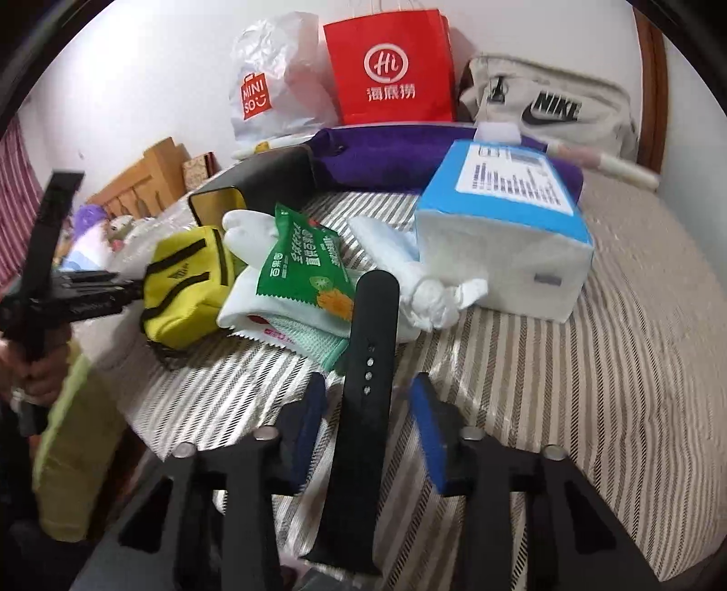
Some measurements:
[INFO] distance camera to the spot at pixel (291,394) (cm): 13.1
[INFO] the spot at pixel (496,201) z-depth (cm): 11.7
[INFO] nearer to lens (the spot at pixel (554,308) / the spot at pixel (383,174)): spot at pixel (554,308)
[INFO] depth reading for the spot at pixel (412,265) (cm): 14.0
[INFO] deeper of the spot at pixel (430,459) and the spot at pixel (198,417): spot at pixel (198,417)
